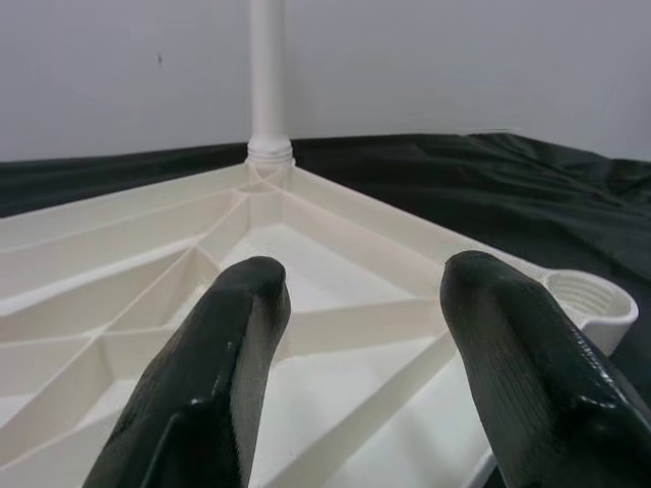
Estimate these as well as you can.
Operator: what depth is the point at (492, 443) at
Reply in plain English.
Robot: Its depth is about 7.6 cm.
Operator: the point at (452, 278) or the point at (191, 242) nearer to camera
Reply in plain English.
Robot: The point at (452, 278) sits closer.
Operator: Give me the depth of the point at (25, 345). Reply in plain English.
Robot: Roughly 20.6 cm.
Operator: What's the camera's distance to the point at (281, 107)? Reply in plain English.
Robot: About 40.6 cm from the camera.
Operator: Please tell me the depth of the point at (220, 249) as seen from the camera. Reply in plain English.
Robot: It's 33.1 cm away.
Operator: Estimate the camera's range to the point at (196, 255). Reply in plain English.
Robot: 28.6 cm, roughly.
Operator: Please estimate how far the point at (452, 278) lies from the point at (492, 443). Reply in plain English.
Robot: Roughly 3.5 cm in a straight line.
